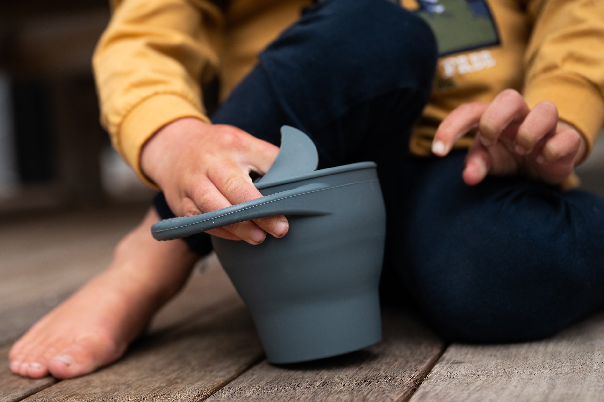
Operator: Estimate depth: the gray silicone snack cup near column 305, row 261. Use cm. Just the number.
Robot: 37.6
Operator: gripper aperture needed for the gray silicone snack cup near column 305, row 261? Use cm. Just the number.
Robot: 8.8
